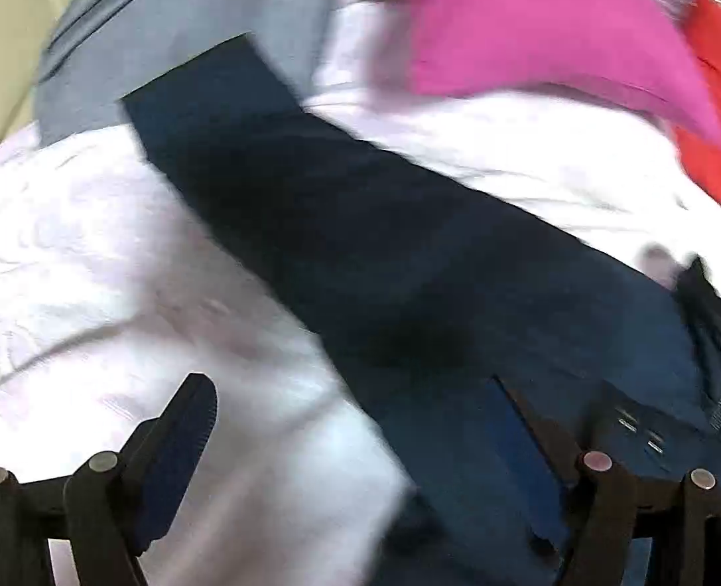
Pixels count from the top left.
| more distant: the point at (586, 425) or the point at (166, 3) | the point at (166, 3) |
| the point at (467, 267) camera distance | 7.7 inches |
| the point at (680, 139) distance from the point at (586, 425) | 21.8 inches |
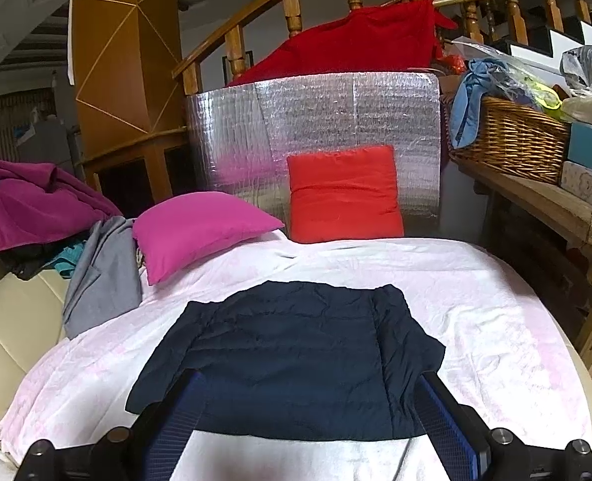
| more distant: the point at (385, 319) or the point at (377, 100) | the point at (377, 100) |
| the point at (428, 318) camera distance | 22.4 inches |
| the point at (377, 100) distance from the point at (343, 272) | 27.3 inches |
